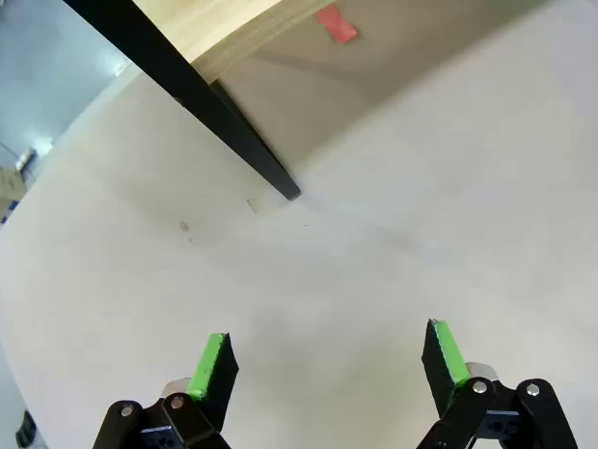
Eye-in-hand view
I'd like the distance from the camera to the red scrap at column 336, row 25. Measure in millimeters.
Around 278 mm.
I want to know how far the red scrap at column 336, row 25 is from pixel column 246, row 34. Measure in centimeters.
Around 21.7 cm.
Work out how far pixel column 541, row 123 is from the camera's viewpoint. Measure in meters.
Around 0.228 m.
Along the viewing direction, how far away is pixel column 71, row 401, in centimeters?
Around 27.1 cm.
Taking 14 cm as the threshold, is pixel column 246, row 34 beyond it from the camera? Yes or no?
No.
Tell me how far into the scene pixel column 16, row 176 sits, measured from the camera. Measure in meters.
Around 1.437 m.
